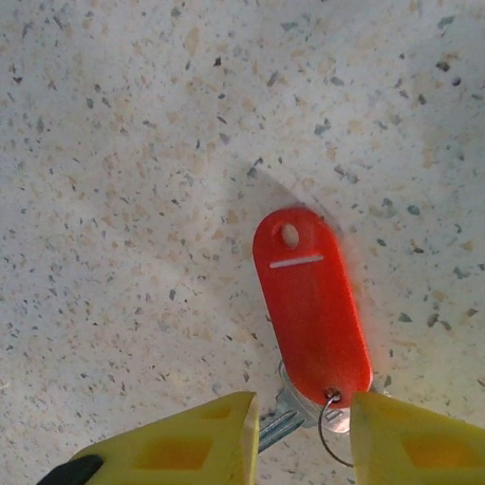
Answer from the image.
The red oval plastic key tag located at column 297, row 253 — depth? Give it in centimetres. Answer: 9.2
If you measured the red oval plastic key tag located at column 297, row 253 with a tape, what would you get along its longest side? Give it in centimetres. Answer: 5.0
